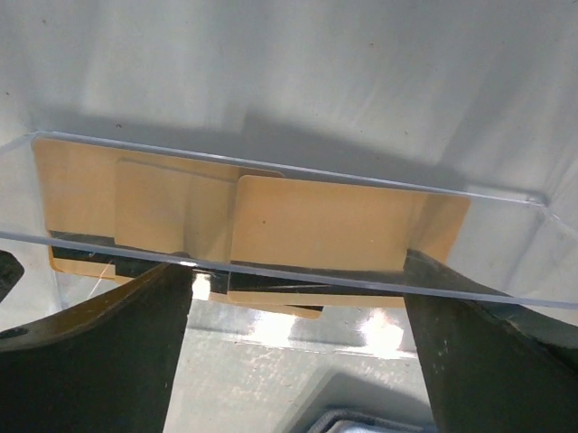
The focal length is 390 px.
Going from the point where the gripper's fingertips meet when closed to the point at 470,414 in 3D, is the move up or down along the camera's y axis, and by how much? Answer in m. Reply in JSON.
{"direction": "down", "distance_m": 0.030}

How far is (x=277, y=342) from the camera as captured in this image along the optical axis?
7.28 inches

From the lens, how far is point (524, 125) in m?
0.132

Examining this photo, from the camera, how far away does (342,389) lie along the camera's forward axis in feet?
0.661

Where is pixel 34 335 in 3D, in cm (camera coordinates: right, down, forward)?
(-4.8, 2.3, 7.4)

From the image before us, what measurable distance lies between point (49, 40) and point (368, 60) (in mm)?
100

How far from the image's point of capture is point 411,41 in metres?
0.120

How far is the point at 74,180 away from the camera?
0.136 meters

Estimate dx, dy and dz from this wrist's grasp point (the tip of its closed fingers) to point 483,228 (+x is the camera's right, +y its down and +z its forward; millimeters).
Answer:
(75, -13, 3)

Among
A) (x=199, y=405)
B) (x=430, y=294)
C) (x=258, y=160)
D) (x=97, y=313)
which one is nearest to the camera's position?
(x=97, y=313)

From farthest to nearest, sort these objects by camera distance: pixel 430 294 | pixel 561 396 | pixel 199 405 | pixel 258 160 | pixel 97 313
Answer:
pixel 199 405 → pixel 258 160 → pixel 430 294 → pixel 97 313 → pixel 561 396

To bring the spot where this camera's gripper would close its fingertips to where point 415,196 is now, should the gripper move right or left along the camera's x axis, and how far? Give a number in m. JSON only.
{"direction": "right", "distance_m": 0.044}

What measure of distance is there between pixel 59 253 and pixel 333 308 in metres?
0.113

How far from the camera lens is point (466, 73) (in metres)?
0.124

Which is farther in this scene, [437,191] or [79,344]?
[437,191]

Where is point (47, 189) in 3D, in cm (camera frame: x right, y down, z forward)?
(-8.5, -0.9, 13.8)

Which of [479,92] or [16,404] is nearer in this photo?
[16,404]

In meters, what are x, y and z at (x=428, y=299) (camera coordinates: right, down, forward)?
(0.044, 0.026, 0.120)

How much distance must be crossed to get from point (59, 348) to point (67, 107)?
3.68 inches

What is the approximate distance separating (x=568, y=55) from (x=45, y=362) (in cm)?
16.1

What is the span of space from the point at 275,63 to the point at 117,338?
9.1 centimetres

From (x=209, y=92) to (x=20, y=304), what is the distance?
0.431ft

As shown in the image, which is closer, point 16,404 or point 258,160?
point 16,404

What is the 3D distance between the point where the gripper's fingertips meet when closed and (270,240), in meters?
0.021

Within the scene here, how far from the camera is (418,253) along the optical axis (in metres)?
0.139

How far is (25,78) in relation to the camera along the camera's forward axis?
0.127 metres

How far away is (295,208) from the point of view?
0.441 feet
